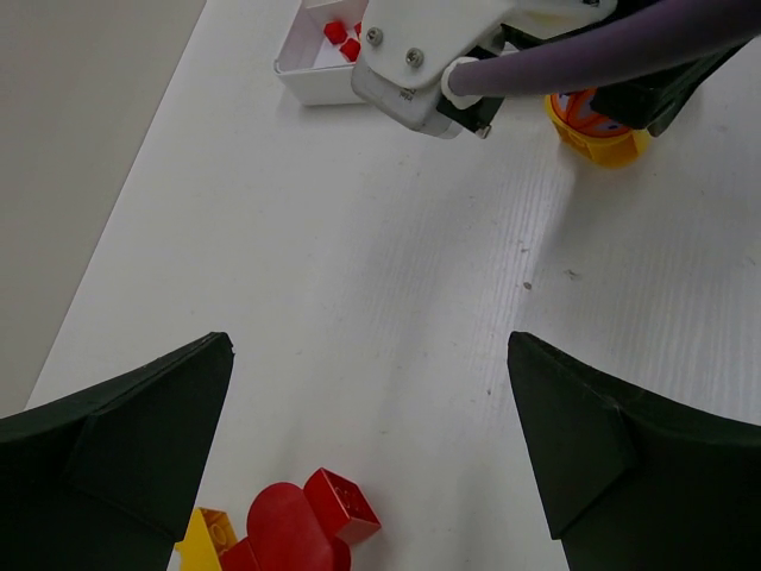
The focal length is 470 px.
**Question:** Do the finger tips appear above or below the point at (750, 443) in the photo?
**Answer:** Above

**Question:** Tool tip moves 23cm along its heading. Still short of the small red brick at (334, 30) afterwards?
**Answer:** Yes

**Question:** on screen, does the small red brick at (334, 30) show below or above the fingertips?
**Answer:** Above

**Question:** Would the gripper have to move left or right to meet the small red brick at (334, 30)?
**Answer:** Left

